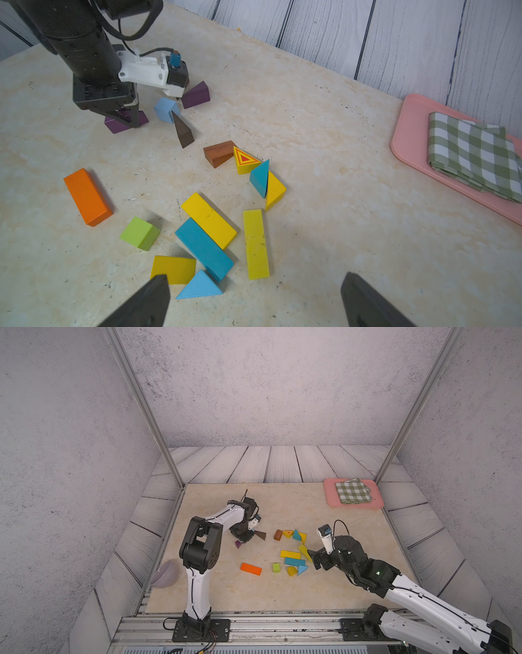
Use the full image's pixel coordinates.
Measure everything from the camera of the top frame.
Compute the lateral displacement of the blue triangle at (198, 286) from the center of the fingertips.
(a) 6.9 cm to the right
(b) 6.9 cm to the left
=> b
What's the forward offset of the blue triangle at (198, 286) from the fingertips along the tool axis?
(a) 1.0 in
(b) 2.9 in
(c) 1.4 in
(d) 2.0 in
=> b
